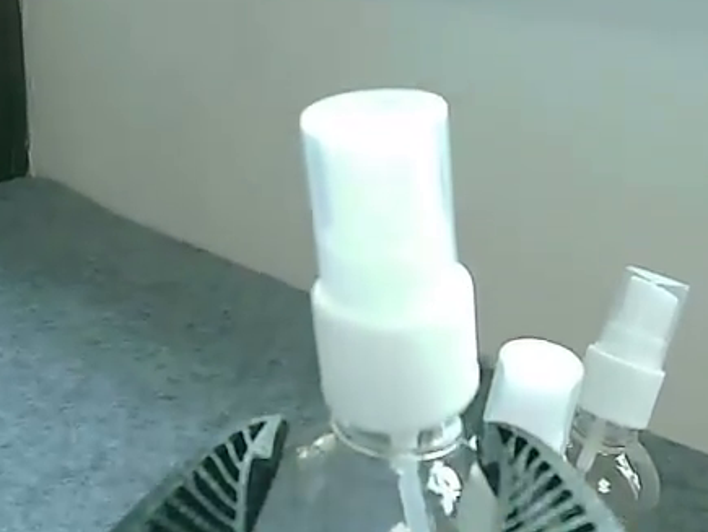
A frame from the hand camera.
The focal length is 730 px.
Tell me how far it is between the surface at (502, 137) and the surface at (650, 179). Just about 8.4 centimetres.
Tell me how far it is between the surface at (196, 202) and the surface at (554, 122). Just about 28.9 centimetres.
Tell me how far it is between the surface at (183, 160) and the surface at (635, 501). Just about 44.0 centimetres.
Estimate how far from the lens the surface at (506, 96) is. Its depth is about 39.4 centimetres.
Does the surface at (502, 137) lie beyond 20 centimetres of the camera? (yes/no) yes
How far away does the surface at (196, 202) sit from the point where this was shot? It's 56.3 centimetres away.
